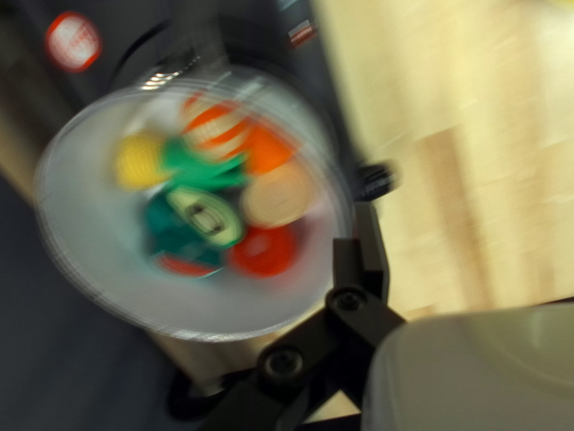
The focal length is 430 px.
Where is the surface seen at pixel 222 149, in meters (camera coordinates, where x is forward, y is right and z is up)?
(0.279, -0.041, 0.042)

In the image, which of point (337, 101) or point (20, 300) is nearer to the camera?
point (337, 101)

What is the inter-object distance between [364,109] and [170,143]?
17.4cm

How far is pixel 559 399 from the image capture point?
5.9cm

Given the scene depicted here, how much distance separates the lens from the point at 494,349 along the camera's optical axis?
68 mm

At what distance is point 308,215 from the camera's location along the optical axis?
31.3cm

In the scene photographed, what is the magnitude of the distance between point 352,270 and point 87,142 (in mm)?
214

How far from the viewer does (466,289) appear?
481 millimetres

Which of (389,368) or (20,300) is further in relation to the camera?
(20,300)

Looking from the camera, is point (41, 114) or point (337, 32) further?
point (41, 114)

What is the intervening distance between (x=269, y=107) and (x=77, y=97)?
186mm

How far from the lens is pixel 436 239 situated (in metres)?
0.445

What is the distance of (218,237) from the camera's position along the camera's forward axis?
33.1 centimetres

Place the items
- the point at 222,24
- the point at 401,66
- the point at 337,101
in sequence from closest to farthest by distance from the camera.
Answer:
the point at 222,24 < the point at 337,101 < the point at 401,66

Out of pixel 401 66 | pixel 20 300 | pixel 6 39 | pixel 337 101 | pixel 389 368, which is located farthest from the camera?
pixel 20 300

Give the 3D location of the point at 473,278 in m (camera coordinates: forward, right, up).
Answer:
(0.471, 0.215, -0.072)

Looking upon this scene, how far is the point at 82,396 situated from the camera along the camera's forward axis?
0.565 metres

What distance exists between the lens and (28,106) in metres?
0.413

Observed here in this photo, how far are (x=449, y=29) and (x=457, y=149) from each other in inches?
4.22

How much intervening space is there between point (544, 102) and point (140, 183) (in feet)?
1.100

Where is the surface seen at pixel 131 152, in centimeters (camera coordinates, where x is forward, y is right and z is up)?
(29.1, -10.2, 4.2)

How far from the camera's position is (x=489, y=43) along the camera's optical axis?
330 millimetres

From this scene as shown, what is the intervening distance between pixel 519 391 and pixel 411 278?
437mm
